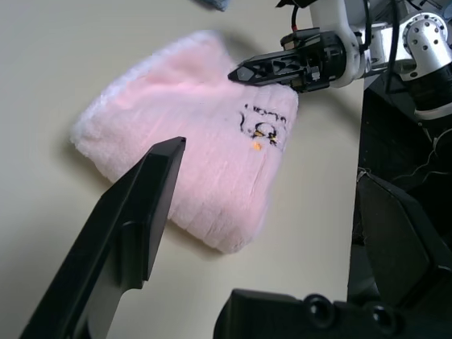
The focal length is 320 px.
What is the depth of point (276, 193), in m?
0.286
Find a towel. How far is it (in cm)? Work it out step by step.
Location: (179, 93)
Endpoints: (121, 76), (270, 186)
Size in the image = √((270 - 121)² + (186 - 76)²) = 185 px
Real size ≈ 13.2 cm
Depth = focal length × real size / size in the image = 320 × 13.2 / 185 = 22.8 cm
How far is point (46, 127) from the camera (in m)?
0.224
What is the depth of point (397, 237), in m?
0.095
